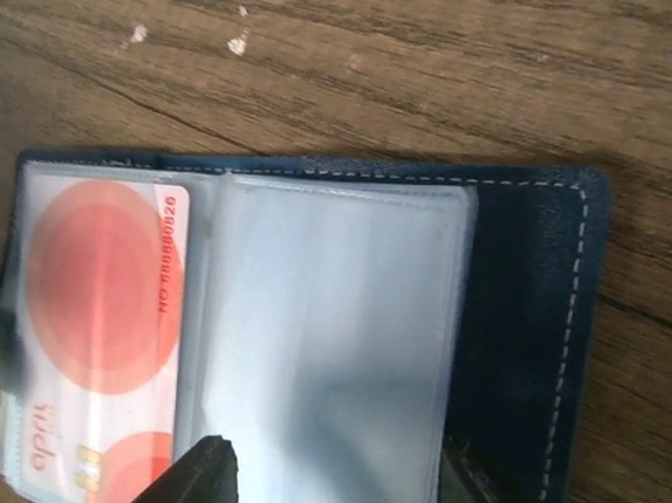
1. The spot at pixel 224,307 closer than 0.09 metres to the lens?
no
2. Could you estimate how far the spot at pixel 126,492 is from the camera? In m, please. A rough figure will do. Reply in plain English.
The camera is separated from the spot at pixel 126,492 by 0.13 metres.
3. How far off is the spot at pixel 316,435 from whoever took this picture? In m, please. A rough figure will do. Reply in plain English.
Relative to the camera, the spot at pixel 316,435 sits at a depth of 0.10 metres.
